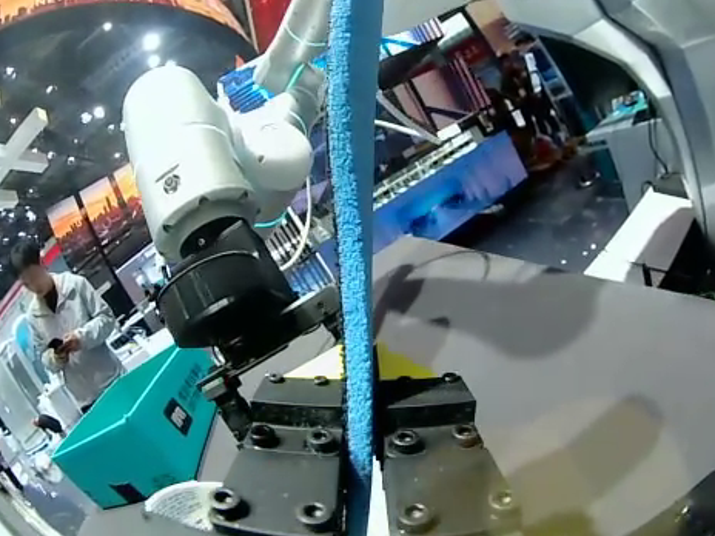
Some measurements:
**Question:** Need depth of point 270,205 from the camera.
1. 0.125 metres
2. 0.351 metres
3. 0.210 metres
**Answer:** 2

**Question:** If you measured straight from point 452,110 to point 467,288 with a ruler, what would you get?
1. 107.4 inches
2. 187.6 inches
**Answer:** 1

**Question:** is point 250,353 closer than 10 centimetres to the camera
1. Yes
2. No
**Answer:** 2

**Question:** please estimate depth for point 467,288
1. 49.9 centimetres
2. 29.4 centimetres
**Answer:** 1

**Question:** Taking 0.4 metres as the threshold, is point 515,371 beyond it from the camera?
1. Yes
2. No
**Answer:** 2

